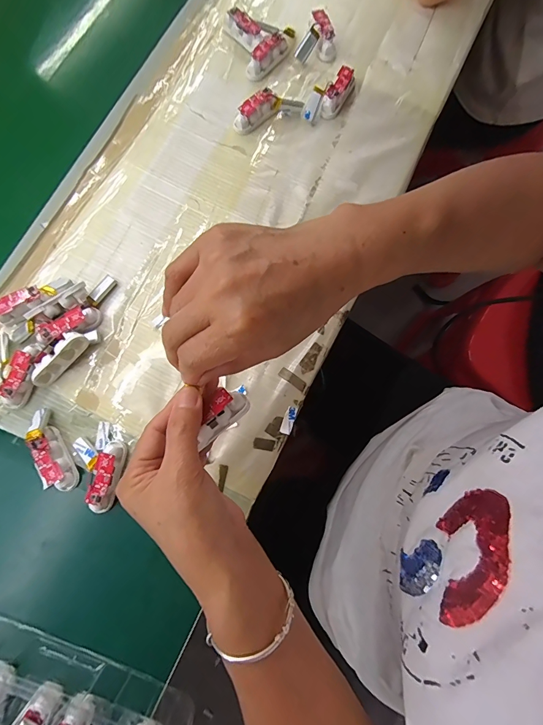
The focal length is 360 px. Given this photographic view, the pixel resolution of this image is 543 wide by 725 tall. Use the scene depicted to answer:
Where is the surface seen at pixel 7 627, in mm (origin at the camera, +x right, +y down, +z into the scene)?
(-225, 225, 303)

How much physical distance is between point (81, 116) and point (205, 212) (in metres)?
0.324

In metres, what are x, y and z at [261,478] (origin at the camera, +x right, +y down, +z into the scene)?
(-0.009, 0.109, 0.334)

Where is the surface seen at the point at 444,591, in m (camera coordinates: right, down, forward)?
(0.120, 0.159, 0.248)

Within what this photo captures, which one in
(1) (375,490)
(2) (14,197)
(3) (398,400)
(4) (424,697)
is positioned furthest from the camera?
(3) (398,400)

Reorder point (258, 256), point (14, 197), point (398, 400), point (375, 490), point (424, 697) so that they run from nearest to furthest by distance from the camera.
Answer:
point (258, 256)
point (424, 697)
point (375, 490)
point (14, 197)
point (398, 400)

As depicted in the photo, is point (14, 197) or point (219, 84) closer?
point (219, 84)

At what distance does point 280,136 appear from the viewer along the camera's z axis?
41.0cm

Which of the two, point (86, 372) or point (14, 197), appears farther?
point (14, 197)

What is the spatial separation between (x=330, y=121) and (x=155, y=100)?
20.3cm

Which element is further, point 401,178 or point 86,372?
point 401,178

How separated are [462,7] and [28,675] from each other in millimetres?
852

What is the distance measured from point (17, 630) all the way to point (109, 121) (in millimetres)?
518

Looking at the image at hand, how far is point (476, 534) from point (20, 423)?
395 mm

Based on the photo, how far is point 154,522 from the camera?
225 mm

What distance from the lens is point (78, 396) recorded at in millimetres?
348

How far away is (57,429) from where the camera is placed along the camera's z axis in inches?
13.49

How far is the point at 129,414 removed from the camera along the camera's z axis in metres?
0.342

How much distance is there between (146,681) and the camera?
29.6 cm

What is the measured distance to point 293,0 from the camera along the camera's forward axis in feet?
1.469

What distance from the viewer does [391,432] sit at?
0.440m

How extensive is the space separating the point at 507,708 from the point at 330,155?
0.465 meters

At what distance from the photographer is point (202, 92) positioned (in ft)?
1.369
